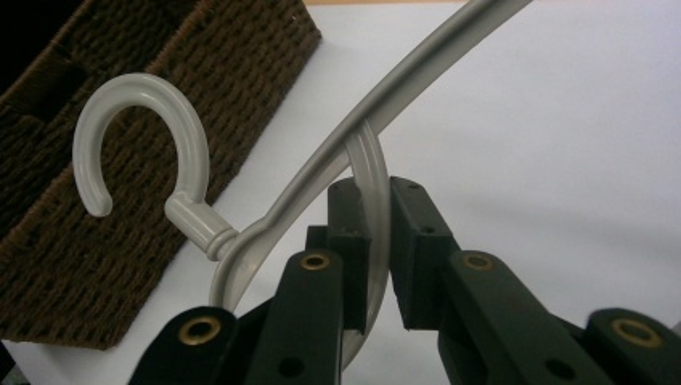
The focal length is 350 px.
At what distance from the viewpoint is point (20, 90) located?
39.5 cm

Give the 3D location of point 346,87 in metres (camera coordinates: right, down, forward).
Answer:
(0.006, -0.103, 0.344)

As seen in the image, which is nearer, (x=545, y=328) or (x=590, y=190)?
(x=545, y=328)

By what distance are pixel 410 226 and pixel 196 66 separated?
27.1cm

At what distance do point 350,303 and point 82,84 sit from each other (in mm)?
514

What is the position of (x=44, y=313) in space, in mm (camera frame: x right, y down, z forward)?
(-214, 88, 251)

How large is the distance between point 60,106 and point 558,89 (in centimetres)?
53.7

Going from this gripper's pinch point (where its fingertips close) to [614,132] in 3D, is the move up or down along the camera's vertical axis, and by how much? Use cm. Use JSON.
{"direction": "up", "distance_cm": 4.7}

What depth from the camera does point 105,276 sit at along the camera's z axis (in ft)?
0.909

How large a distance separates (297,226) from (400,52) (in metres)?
0.197

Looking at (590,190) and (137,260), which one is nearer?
(590,190)

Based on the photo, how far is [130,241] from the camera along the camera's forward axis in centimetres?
28.4

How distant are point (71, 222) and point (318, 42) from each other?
0.957ft

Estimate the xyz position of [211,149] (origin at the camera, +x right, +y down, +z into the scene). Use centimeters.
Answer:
(-11.6, -3.8, 31.4)

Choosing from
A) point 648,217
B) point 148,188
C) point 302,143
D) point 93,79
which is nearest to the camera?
point 648,217

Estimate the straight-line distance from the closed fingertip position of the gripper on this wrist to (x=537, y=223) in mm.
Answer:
162

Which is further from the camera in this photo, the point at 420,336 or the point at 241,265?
the point at 420,336

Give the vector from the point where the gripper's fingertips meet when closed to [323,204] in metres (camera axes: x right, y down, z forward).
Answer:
(-0.022, 0.004, 0.179)

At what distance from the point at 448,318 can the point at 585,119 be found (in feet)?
0.782

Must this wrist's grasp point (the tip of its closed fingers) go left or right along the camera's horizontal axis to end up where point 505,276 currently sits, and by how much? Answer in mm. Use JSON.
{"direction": "right", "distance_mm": 23}

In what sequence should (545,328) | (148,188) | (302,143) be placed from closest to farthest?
(545,328)
(148,188)
(302,143)

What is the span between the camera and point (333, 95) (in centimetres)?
34.7

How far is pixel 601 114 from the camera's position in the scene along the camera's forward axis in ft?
0.787

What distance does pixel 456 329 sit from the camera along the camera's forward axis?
2.74 inches

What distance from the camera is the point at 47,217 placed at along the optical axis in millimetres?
234

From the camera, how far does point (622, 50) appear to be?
0.256 m

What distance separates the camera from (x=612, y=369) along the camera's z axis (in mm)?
52
